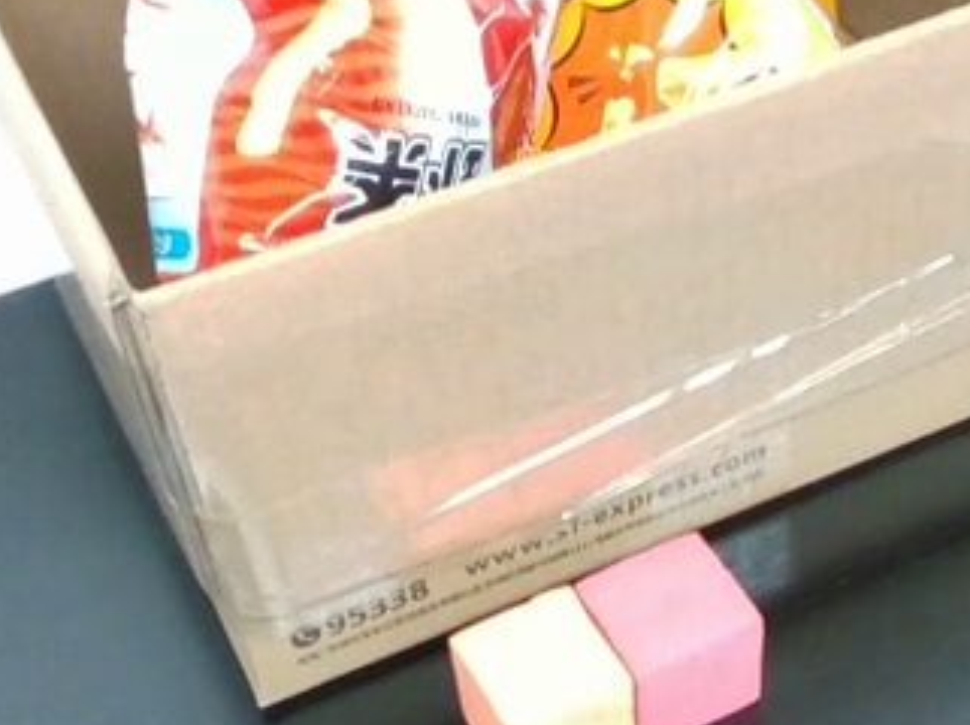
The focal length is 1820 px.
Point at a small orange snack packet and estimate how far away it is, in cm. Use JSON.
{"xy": [345, 4], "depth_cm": 42.1}
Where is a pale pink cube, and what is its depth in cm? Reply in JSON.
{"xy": [675, 611], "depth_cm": 47.9}
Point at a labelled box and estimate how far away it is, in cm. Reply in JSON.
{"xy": [400, 421], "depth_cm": 44.0}
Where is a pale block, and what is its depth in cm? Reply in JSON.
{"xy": [545, 693], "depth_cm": 46.3}
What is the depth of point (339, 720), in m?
0.505
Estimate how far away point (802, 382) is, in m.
0.508
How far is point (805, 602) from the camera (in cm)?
52.6
